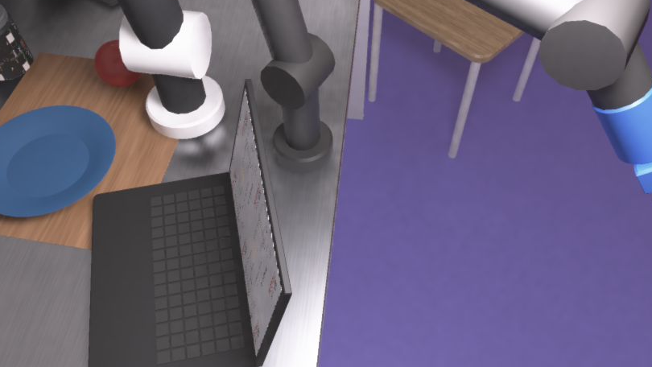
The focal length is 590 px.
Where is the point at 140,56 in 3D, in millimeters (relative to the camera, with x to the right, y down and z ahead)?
(-271, -185, 856)

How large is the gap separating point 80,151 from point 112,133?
60 mm

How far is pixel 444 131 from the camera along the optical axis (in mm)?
2099

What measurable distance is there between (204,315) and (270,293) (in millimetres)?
173

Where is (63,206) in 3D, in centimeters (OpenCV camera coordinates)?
(-39.1, 3.4, 87.2)

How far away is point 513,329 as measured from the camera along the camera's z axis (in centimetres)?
165.9

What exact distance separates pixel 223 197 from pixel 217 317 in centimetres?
19.4

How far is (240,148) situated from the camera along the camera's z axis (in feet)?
2.683

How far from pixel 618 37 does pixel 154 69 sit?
63.4 cm

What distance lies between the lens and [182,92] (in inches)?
36.45

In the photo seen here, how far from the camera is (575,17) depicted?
0.496 metres

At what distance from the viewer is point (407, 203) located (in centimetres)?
191.8

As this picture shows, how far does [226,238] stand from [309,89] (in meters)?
0.246

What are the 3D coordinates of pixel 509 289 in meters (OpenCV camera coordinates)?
(0.541, 0.313, 1.733)

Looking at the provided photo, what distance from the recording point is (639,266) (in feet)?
5.815

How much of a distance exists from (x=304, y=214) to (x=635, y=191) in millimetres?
1485

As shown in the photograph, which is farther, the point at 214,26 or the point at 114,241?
the point at 214,26

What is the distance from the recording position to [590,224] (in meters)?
1.864

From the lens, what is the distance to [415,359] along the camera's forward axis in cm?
161.1
